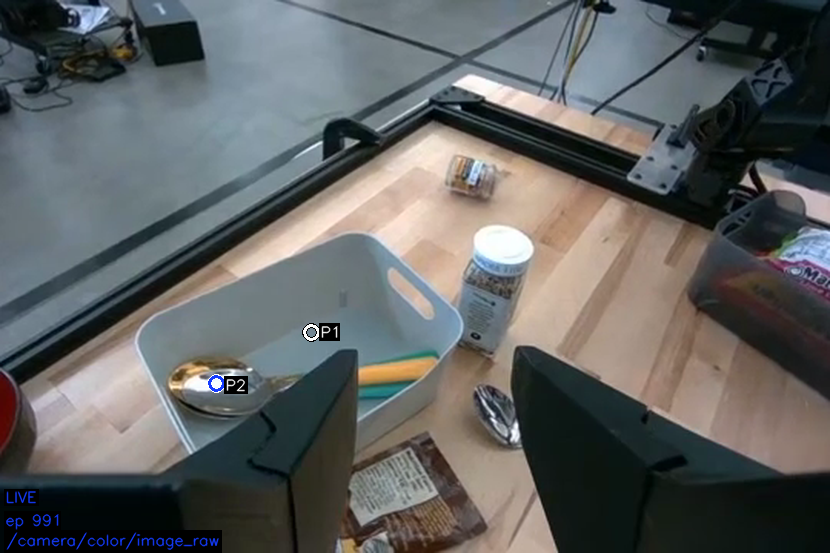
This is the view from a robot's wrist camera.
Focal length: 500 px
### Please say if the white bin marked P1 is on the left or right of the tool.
left

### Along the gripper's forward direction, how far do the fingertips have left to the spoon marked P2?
0.214 meters

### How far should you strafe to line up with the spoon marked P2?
left by 0.138 meters

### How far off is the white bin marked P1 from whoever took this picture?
0.434 meters

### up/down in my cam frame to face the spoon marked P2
down

